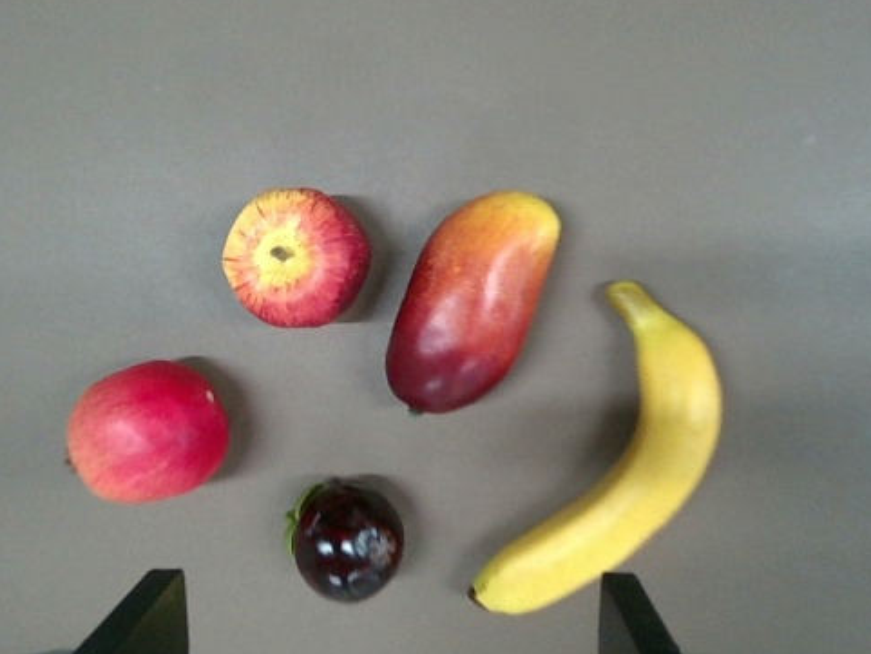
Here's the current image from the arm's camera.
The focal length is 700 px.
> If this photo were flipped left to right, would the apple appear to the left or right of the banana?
Right
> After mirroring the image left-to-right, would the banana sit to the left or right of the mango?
Left
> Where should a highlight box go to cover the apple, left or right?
Left
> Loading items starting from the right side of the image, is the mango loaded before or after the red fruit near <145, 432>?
Before
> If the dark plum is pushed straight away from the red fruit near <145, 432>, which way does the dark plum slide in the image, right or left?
Right
